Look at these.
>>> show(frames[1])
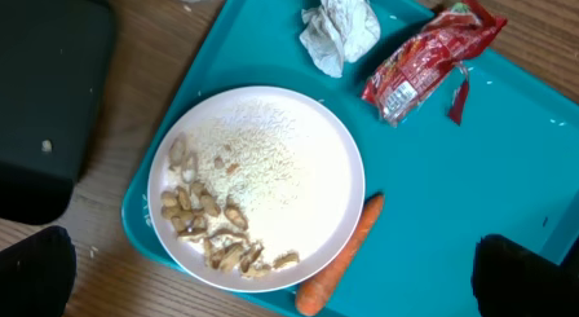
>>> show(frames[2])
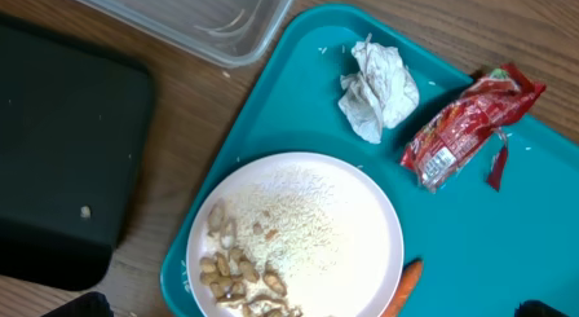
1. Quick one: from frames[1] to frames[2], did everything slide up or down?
Down.
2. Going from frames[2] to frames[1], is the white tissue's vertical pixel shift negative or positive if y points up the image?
Positive.
